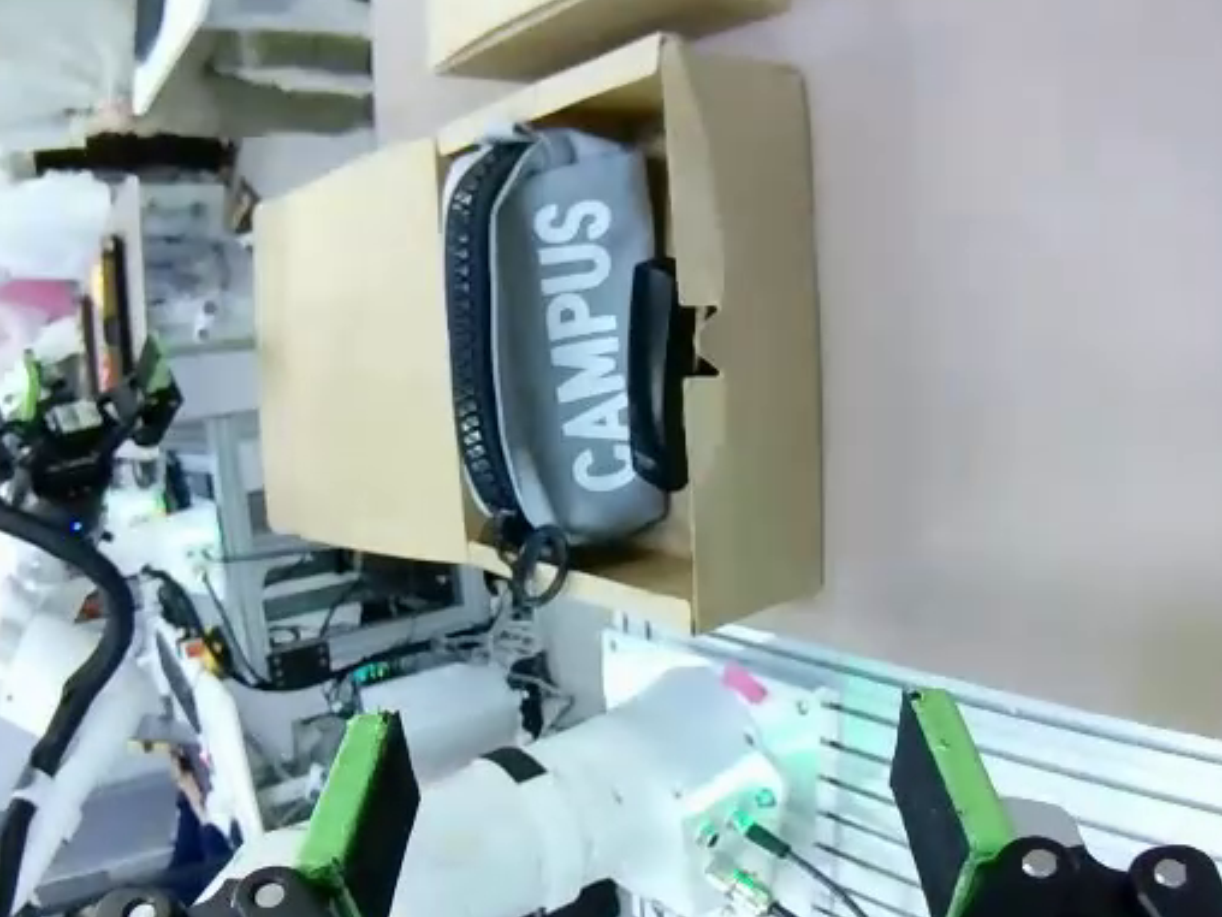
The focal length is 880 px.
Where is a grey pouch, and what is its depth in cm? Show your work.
Pixel: (547, 208)
Edge pixels: (543, 130), (564, 532)
Span in the image = √((564 - 543)² + (532 - 130)²) = 403 px
True span ≈ 18.7 cm
Depth = focal length · true span / span in the image = 880 · 18.7 / 403 = 40.8 cm
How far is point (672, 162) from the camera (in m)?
0.338
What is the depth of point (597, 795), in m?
0.530
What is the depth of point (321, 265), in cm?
49.9
